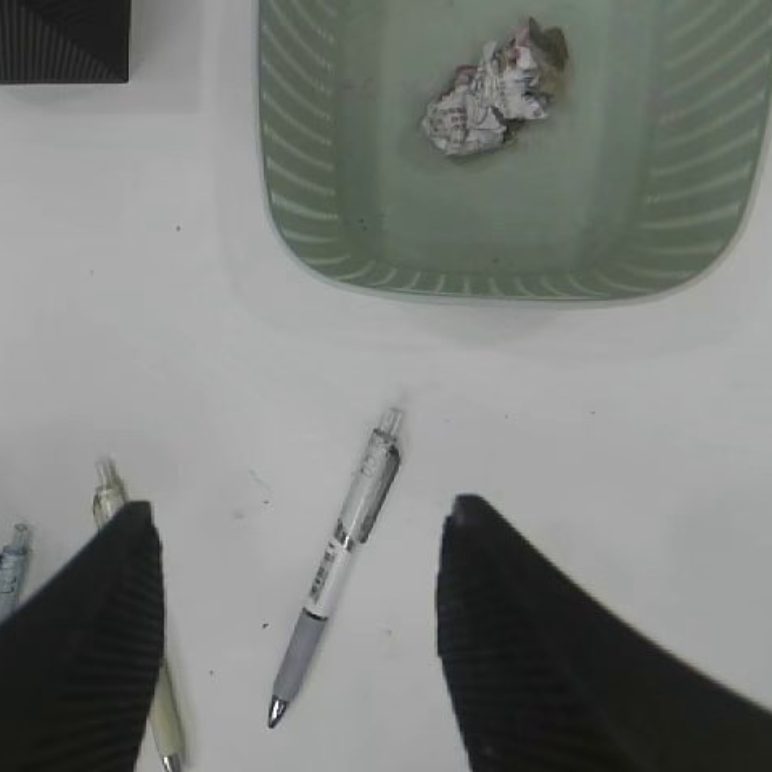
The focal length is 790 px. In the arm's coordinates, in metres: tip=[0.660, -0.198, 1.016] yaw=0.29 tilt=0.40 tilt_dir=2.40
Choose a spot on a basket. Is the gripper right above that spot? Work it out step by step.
Basket: at (618, 197)
Going straight down, the gripper lands at: (394, 368)
Error right in the image ≈ 0.087 m
Error up in the image ≈ 0.071 m
Image right, in the arm's axes = (cos(yaw), sin(yaw)) = (cos(0.29), sin(0.29)) = (0.958, 0.286)
Image up, in the arm's axes = (-sin(yaw), cos(yaw)) = (-0.286, 0.958)
Move = error right · image right + error up · image up = 0.087 · (0.958, 0.286) + 0.071 · (-0.286, 0.958) = (0.063, 0.093) m
Goal = tip + move = (0.660, -0.198) + (0.063, 0.093) = (0.723, -0.105) m
Distance to move = √(0.063² + 0.093²) = 0.112 m
Lined up (within 0.02 m)? 0.112 ≥ 0.02, so no
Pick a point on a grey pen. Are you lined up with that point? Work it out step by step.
Grey pen: at (4, 571)
Going straight down, the gripper lands at: (394, 368)
Error right in the image ≈ -0.179 m
Error up in the image ≈ -0.098 m
Image right, in the arm's axes = (cos(yaw), sin(yaw)) = (cos(0.29), sin(0.29)) = (0.958, 0.286)
Image up, in the arm's axes = (-sin(yaw), cos(yaw)) = (-0.286, 0.958)
Move = error right · image right + error up · image up = -0.179 · (0.958, 0.286) + (-0.098) · (-0.286, 0.958) = (-0.143, -0.145) m
Goal = tip + move = (0.660, -0.198) + (-0.143, -0.145) = (0.517, -0.343) m
Distance to move = √((-0.143)² + (-0.145)²) = 0.204 m
Lined up (within 0.02 m)? 0.204 ≥ 0.02, so no
